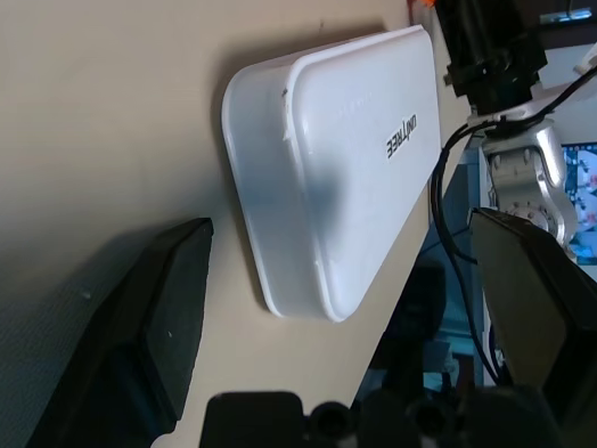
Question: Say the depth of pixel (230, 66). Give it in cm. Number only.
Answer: 14.0

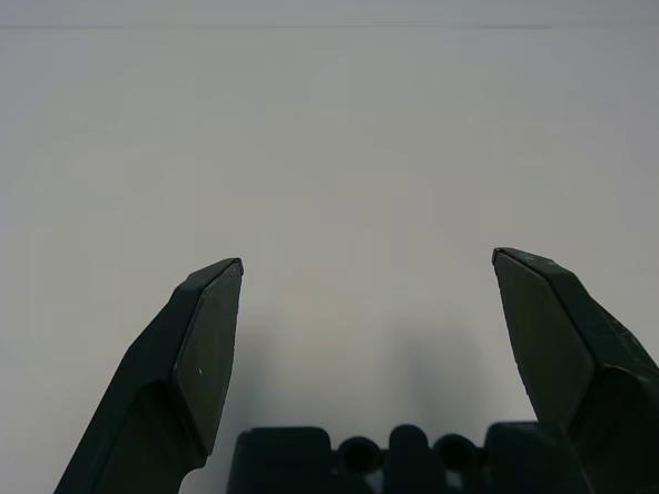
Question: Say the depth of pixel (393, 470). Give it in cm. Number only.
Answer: 6.1

